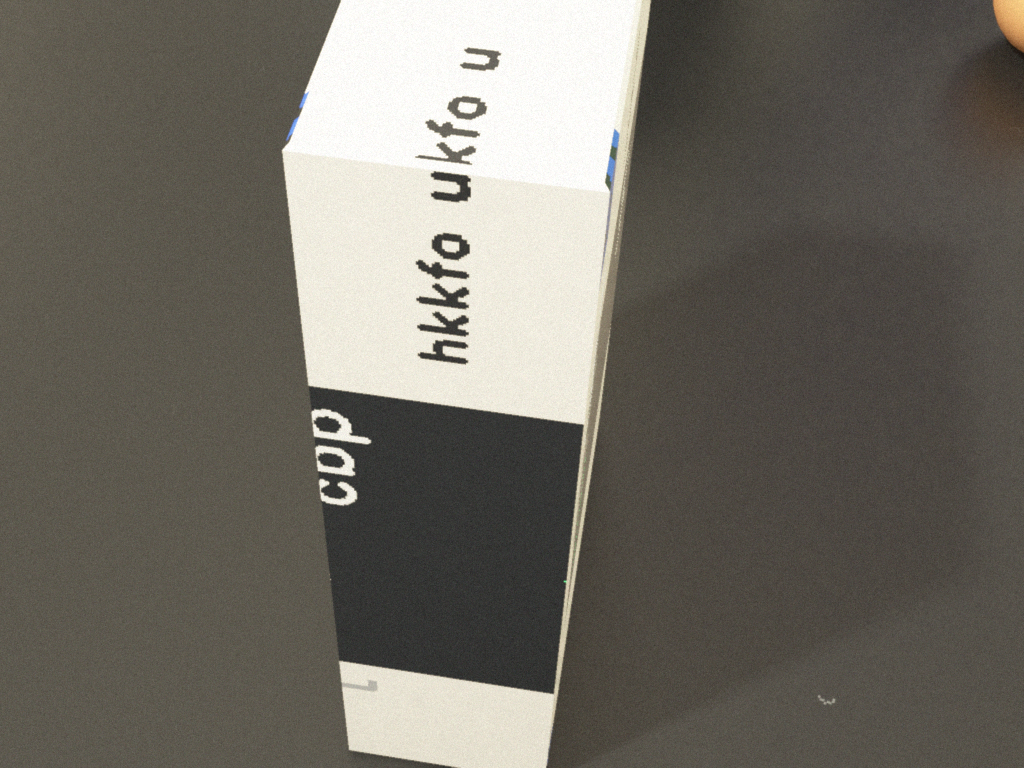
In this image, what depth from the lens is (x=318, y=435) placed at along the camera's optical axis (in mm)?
222

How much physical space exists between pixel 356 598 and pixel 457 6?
10.7 centimetres

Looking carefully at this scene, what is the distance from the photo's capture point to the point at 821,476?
0.351 metres

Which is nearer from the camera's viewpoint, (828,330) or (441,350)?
(441,350)

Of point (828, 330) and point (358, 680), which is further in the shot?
point (828, 330)

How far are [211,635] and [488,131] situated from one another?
0.564 feet

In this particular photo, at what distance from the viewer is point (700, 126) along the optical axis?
0.435 meters

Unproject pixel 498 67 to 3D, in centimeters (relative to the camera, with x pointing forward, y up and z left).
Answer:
(19.0, 4.1, 0.2)

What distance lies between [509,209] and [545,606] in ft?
0.293

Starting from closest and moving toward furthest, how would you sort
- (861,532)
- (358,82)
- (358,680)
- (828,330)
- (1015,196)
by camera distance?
(358,82), (358,680), (861,532), (828,330), (1015,196)

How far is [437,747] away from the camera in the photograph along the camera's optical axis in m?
0.294

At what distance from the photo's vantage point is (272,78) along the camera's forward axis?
1.452 feet

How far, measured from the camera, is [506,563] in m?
0.240

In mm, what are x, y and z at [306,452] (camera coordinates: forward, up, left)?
(351, -16, 49)

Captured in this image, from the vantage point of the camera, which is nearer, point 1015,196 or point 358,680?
point 358,680

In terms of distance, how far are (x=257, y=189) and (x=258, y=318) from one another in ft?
0.162

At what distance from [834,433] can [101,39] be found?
0.254 metres

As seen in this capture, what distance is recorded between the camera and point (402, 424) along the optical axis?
21.7cm

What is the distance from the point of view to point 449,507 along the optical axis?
23.1 cm

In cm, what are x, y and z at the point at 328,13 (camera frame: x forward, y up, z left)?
(46.5, 11.7, 5.8)

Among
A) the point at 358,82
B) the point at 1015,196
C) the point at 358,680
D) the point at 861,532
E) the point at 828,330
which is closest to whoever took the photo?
the point at 358,82

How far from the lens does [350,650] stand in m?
0.270

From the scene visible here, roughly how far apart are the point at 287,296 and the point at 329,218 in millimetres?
200
